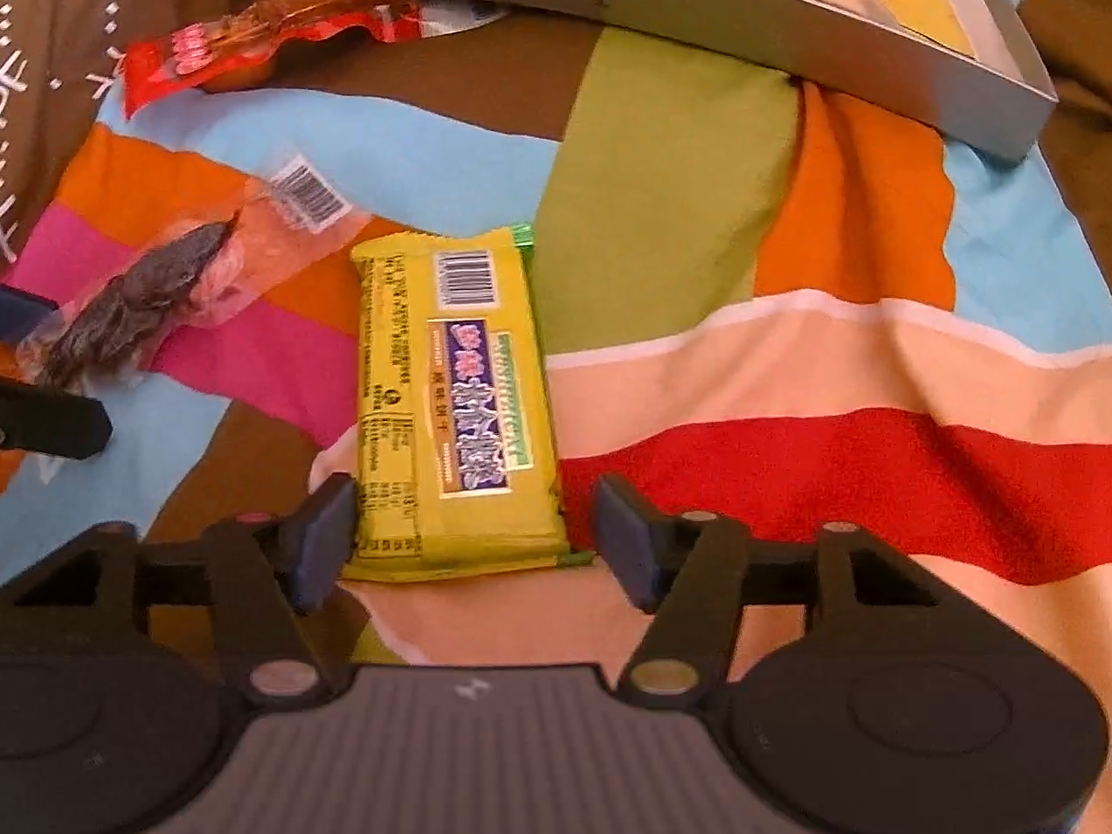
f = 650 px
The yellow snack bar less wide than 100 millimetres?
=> Yes.
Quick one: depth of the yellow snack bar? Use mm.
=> 157 millimetres.
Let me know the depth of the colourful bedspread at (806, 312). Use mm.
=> 177 millimetres.
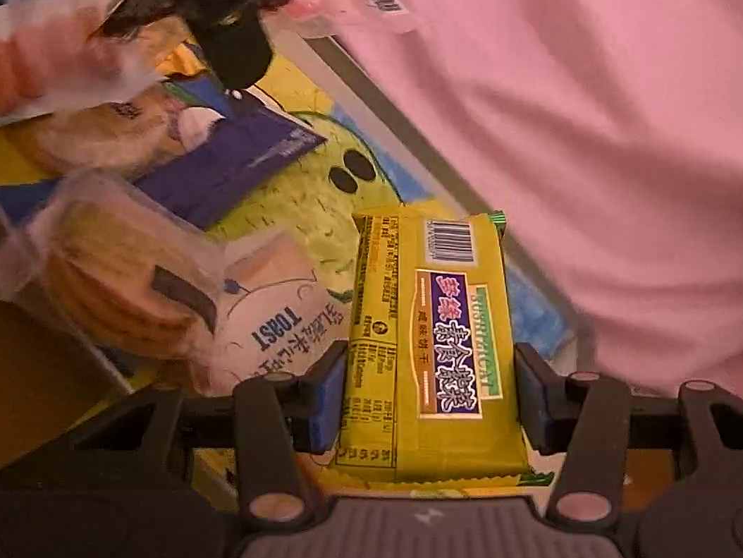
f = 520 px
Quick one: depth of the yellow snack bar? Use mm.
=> 129 millimetres.
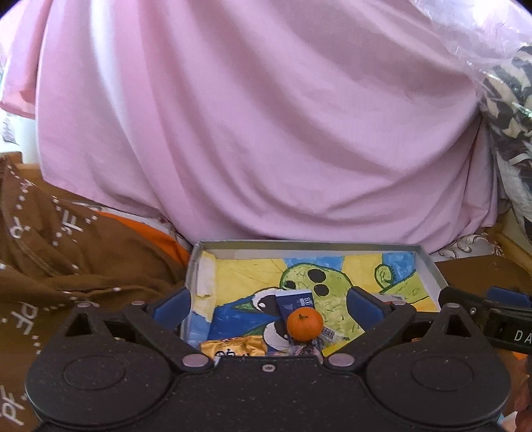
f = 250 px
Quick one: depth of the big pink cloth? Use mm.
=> 296 millimetres.
